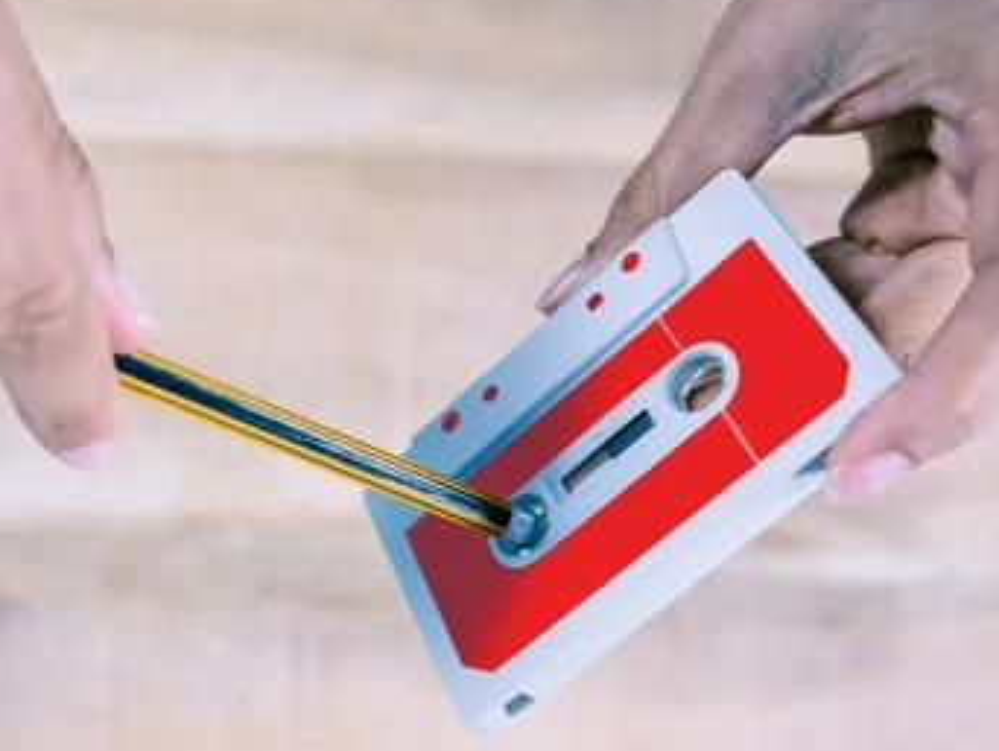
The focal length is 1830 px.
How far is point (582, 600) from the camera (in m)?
0.336
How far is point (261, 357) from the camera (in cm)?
42.8
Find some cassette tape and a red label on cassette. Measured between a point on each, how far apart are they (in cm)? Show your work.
Cassette tape: at (629, 448), depth ≈ 34.2 cm
Red label on cassette: at (670, 486), depth ≈ 33.5 cm
Difference across the image ≈ 0.9 cm
Depth difference = 34.2 - 33.5 = 0.7 cm
Distance = √(difference across the image² + depth difference²) = √(0.9² + 0.7²) = 1.1 cm
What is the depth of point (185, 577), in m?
0.422
